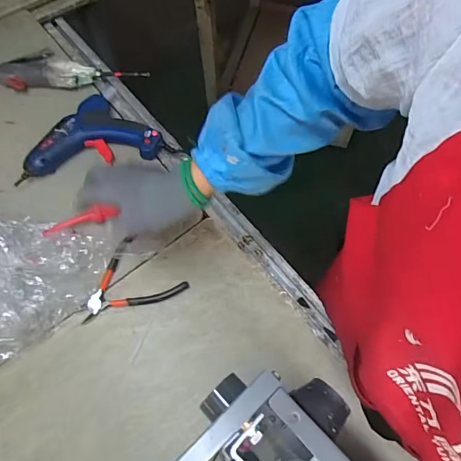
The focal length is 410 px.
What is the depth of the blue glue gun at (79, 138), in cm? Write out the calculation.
Opposite edges: (22, 163), (161, 135)
Actual size: about 22.9 cm
Size in pixels = sqrt((161 - 22)^2 + (163 - 135)^2) = 142 px
Distance from the camera = focal length * actual size / size in pixels = 410 * 22.9 / 142 = 66.1 cm
